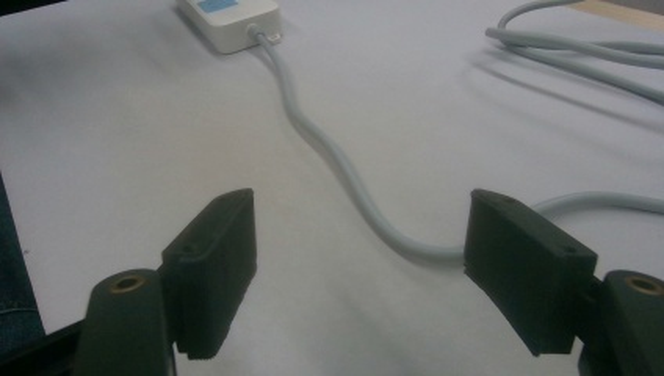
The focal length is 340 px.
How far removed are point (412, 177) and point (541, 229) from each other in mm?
138

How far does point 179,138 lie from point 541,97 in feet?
0.90

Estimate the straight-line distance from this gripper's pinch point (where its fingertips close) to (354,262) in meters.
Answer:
0.08

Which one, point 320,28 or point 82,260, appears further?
point 320,28

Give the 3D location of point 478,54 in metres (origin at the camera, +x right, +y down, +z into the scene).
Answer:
(0.130, -0.119, 0.301)

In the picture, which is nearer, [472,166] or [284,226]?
[284,226]

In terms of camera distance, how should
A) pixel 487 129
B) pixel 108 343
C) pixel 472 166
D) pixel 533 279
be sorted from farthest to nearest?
pixel 487 129 > pixel 472 166 > pixel 533 279 > pixel 108 343

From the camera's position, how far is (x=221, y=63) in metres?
0.31

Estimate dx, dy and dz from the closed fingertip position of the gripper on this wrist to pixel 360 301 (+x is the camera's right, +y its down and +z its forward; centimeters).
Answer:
(0.6, 5.0, 5.5)

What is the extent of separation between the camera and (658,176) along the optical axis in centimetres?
20.7

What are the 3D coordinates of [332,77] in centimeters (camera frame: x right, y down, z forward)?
(0.1, -9.3, 28.8)

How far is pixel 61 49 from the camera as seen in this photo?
34.3 centimetres

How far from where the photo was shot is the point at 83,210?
8.33 inches

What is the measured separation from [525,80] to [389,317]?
22.6 cm

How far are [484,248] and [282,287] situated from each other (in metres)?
0.11

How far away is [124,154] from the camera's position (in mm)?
242

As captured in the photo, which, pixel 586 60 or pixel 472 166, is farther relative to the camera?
pixel 586 60

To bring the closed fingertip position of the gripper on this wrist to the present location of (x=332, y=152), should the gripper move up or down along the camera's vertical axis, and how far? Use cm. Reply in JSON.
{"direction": "up", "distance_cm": 3.0}

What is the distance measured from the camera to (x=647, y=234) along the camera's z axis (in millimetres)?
183

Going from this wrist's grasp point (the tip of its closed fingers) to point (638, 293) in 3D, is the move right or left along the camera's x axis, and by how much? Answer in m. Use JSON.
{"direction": "right", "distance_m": 0.048}

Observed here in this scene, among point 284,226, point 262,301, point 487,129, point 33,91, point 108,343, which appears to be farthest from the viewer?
point 33,91

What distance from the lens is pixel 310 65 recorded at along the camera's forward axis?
0.30 meters

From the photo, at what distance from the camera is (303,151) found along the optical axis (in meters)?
0.23

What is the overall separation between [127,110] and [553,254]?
0.997ft

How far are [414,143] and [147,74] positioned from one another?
0.24m

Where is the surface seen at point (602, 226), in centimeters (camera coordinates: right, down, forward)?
(15.0, 2.1, 18.7)

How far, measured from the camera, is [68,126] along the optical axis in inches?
10.47
